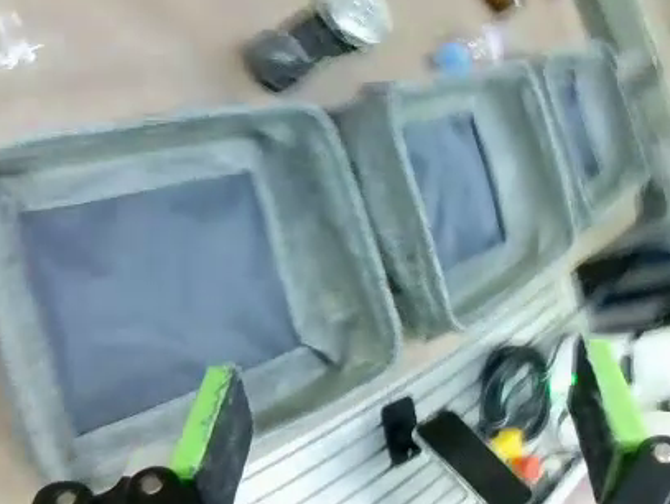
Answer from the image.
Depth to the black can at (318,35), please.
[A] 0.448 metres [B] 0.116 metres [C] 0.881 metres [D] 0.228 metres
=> [A] 0.448 metres
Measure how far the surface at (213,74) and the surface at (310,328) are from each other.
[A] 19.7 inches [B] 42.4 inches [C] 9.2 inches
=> [C] 9.2 inches
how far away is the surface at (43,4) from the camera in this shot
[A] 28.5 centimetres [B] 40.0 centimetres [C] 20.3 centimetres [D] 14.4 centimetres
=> [B] 40.0 centimetres
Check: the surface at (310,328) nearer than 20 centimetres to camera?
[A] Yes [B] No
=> [B] No
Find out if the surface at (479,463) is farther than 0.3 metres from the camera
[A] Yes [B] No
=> [A] Yes
